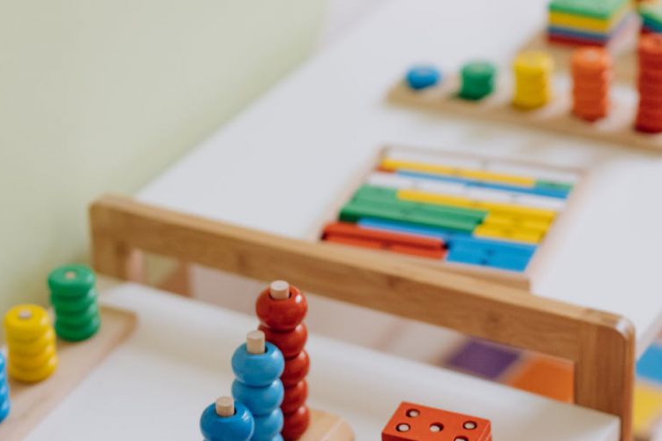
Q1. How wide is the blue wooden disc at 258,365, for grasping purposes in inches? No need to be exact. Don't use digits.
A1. one inch

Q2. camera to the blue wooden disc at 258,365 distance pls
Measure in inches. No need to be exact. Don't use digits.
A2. forty-four inches

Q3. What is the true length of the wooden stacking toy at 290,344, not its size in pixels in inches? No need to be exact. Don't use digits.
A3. four inches

